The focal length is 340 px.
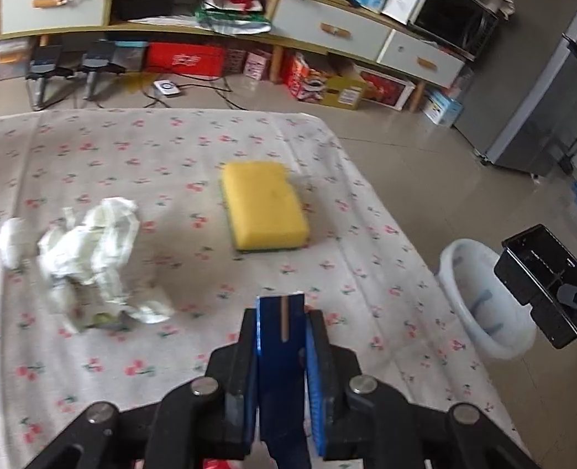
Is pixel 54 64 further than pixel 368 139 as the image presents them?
No

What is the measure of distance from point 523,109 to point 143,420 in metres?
1.73

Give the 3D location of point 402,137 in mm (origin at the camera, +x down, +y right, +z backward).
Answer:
(-394, 468, -1302)

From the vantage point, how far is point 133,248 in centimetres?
19.6

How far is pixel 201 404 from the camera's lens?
0.07 m

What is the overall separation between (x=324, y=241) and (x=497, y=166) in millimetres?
1715

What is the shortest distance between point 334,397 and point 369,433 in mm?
12

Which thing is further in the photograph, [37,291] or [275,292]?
[275,292]

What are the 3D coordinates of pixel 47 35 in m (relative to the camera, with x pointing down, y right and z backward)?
(-0.631, -0.756, -0.734)

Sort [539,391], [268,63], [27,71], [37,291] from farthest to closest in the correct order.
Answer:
[268,63]
[27,71]
[539,391]
[37,291]

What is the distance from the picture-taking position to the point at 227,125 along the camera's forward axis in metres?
0.39

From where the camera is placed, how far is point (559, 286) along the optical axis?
230 millimetres

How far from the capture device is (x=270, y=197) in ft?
0.96

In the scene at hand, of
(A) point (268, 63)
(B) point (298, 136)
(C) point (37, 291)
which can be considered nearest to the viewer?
(C) point (37, 291)

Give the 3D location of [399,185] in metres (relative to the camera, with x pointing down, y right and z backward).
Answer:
(-0.160, 0.360, -1.052)

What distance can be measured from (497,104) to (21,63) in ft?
6.52

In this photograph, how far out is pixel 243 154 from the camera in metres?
0.36

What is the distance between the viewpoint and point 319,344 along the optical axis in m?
0.09

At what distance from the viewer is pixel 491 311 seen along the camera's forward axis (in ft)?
1.52

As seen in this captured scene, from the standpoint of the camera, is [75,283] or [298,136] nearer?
[75,283]

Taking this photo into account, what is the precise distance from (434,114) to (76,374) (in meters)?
1.81

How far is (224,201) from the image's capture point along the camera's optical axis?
314 mm

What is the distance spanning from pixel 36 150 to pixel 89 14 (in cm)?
80.9
